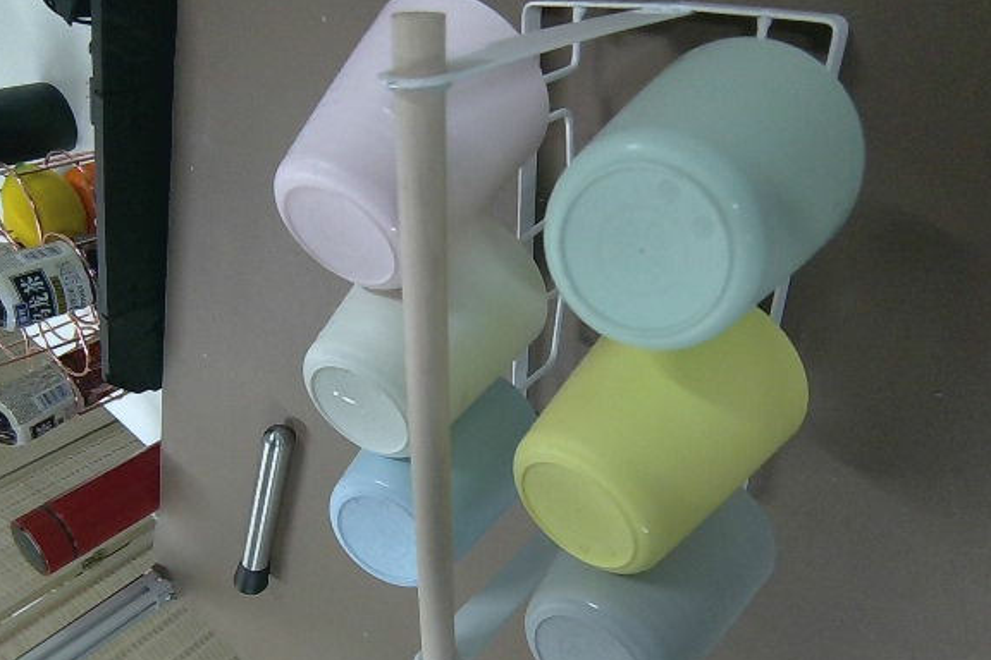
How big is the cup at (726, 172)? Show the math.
Physical span: about 9.8 cm
Edges: (577, 312), (830, 76)
Span in pixels = sqrt((830 - 577)^2 + (312 - 76)^2) = 346 px
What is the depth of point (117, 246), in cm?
58.5
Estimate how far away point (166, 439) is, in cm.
75.4
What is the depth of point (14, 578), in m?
1.353
